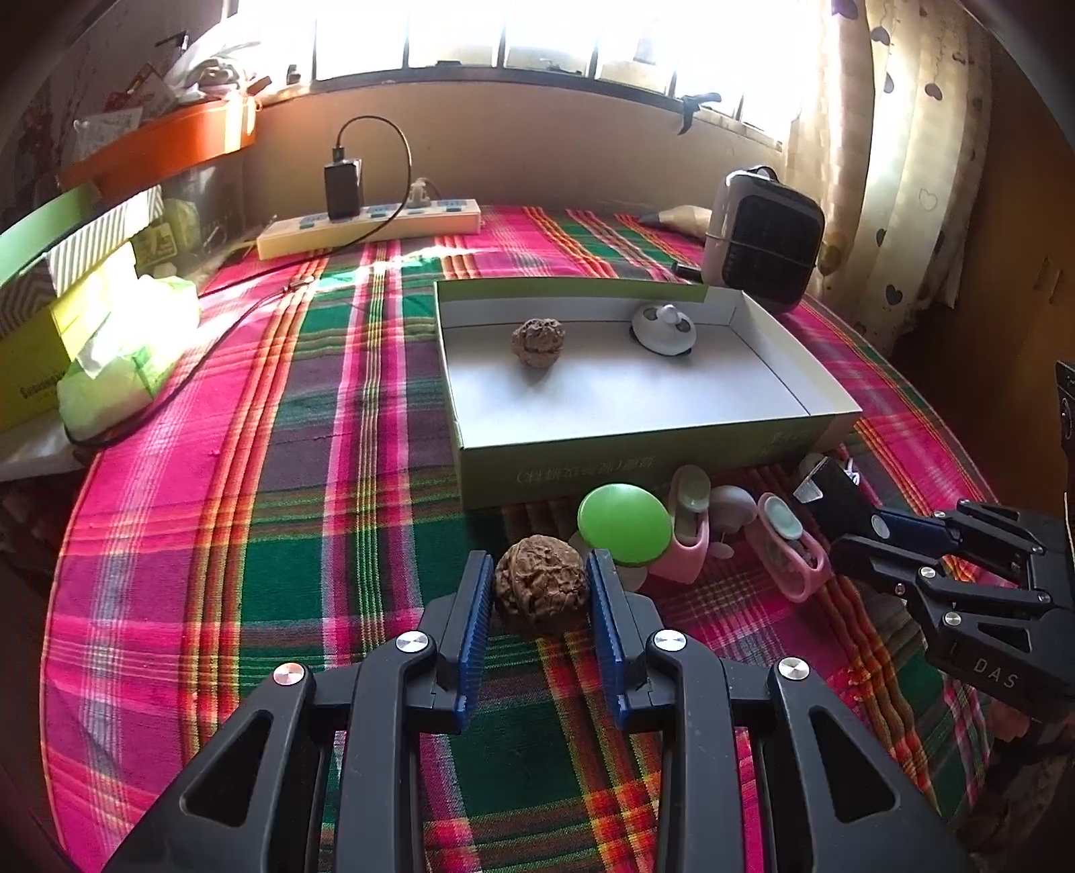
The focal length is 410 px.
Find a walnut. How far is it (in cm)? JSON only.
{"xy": [539, 338], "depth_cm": 21.7}
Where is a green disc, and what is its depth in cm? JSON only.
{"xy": [621, 520], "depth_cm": 13.6}
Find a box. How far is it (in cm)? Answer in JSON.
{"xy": [617, 410], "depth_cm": 22.0}
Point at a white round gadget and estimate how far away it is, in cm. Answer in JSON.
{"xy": [662, 328], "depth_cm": 25.8}
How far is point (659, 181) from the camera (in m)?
0.558
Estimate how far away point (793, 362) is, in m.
0.252
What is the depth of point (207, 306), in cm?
26.9
